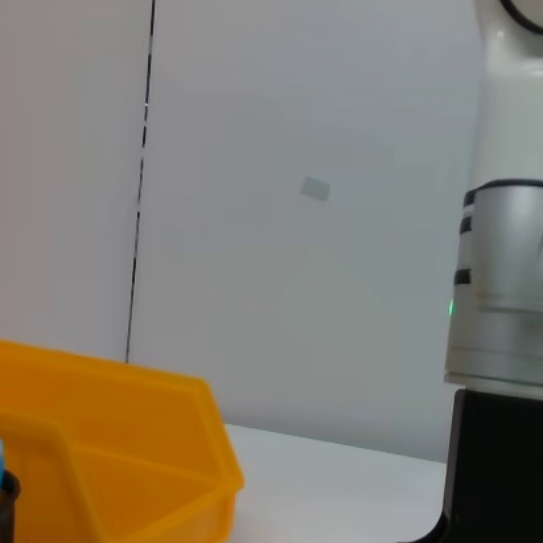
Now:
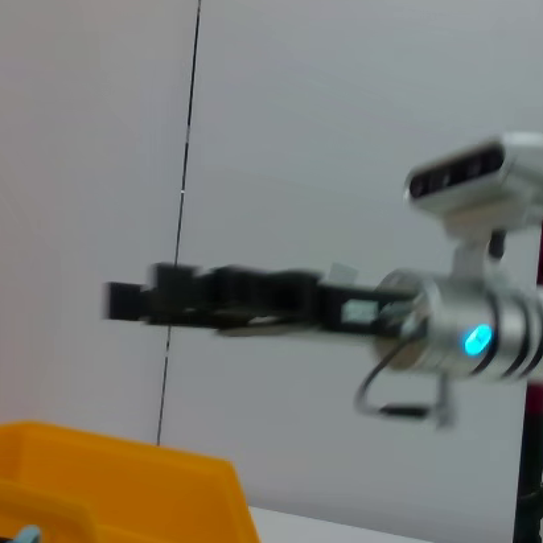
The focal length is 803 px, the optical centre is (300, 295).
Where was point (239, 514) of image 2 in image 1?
[215, 432]
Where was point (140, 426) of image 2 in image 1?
[107, 343]
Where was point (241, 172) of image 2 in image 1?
[208, 80]
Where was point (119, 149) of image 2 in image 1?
[78, 53]
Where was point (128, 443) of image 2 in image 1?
[98, 362]
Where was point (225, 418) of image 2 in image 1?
[195, 336]
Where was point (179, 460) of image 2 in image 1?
[151, 379]
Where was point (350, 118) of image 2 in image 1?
[323, 22]
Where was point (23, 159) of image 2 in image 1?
out of view
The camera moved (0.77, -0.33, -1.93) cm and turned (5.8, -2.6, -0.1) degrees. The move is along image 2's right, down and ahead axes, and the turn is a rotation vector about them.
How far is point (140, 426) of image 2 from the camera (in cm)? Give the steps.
Match in image 1: (107, 343)
Lens distortion: small
Without the rotation = (107, 343) rotated by (-5.8, 2.6, 0.1) degrees = (143, 424)
Parallax in x = 143 − 140 = 3 px, too small to triangulate
Estimated depth ≈ 88.7 cm
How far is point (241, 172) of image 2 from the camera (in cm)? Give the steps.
Match in image 1: (208, 80)
Lens distortion: small
Without the rotation = (208, 80) rotated by (-5.8, 2.6, 0.1) degrees = (247, 166)
Parallax in x = 247 − 241 = 6 px, too small to triangulate
Estimated depth ≈ 89.9 cm
